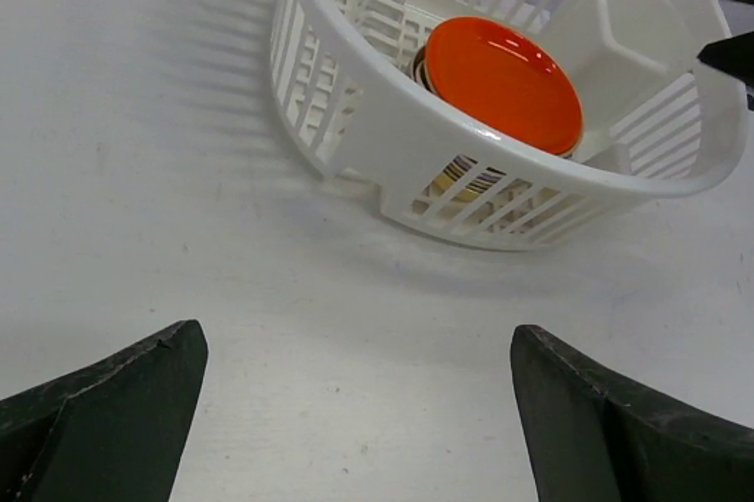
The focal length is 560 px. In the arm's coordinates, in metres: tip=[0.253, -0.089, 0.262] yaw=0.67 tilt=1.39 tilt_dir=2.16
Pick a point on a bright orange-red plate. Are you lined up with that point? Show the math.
Bright orange-red plate: at (504, 63)
Spot straight below the gripper: (214, 470)
Gap right in the image ~ 0.187 m
Gap up in the image ~ 0.337 m
Image right, in the arm's axes = (cos(yaw), sin(yaw)) = (cos(0.67), sin(0.67)) = (0.784, 0.621)
Image up, in the arm's axes = (-sin(yaw), cos(yaw)) = (-0.621, 0.784)
Move = gap right * image right + gap up * image up = 0.187 * (0.784, 0.621) + 0.337 * (-0.621, 0.784) = (-0.063, 0.380) m
Goal = tip + move = (0.253, -0.089) + (-0.063, 0.380) = (0.190, 0.291) m
Length of the move = sqrt((-0.063)**2 + 0.380**2) = 0.385 m
Lined up (within 0.02 m)? 0.385 >= 0.02, so no
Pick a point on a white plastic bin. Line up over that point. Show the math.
White plastic bin: at (358, 139)
Spot straight below the gripper: (214, 470)
Gap right in the image ~ 0.056 m
Gap up in the image ~ 0.212 m
Image right, in the arm's axes = (cos(yaw), sin(yaw)) = (cos(0.67), sin(0.67)) = (0.784, 0.621)
Image up, in the arm's axes = (-sin(yaw), cos(yaw)) = (-0.621, 0.784)
Move = gap right * image right + gap up * image up = 0.056 * (0.784, 0.621) + 0.212 * (-0.621, 0.784) = (-0.088, 0.201) m
Goal = tip + move = (0.253, -0.089) + (-0.088, 0.201) = (0.165, 0.112) m
Length of the move = sqrt((-0.088)**2 + 0.201**2) = 0.219 m
Lined up before moving (within 0.02 m)? 0.219 >= 0.02, so no
